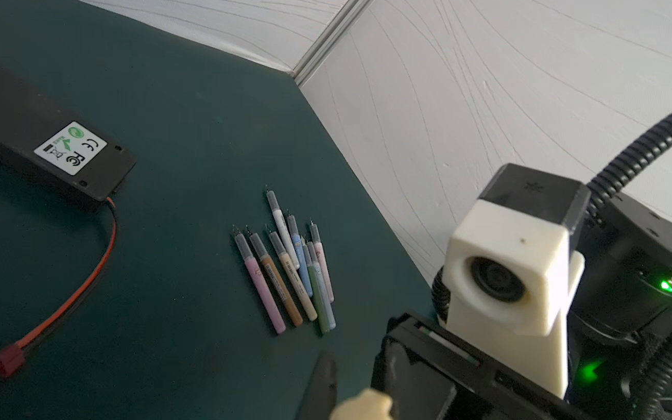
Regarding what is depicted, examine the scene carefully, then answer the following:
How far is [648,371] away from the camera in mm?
170

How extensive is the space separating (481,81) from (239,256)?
538mm

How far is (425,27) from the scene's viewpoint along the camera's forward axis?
68.5 cm

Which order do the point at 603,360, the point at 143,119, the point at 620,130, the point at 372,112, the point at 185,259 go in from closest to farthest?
the point at 603,360
the point at 185,259
the point at 143,119
the point at 620,130
the point at 372,112

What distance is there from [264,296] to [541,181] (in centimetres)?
32.0

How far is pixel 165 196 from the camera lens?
0.375 metres

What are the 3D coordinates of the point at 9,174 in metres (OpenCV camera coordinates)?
(-0.256, -0.027, 0.285)

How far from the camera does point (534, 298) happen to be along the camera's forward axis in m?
0.099

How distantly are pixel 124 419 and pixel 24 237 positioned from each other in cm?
14.3

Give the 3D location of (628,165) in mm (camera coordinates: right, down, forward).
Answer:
(115, -17, 129)

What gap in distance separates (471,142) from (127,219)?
581 millimetres

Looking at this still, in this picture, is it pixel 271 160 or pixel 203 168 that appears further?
pixel 271 160

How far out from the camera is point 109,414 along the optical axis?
0.826 feet

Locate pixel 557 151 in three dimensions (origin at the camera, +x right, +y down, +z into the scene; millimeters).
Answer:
(395, -98, 589)

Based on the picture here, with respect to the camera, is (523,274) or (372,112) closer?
(523,274)

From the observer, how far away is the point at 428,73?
2.271ft

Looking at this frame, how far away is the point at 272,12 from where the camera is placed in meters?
0.650

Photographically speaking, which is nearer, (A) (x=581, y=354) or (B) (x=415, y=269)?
(A) (x=581, y=354)

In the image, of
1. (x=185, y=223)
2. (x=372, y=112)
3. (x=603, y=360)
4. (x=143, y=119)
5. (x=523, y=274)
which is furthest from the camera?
(x=372, y=112)

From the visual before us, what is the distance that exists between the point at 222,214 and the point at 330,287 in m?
0.162

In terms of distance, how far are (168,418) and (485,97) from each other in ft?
2.133

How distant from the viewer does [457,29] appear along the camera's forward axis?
65.3 centimetres

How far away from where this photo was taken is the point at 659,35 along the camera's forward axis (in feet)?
1.638
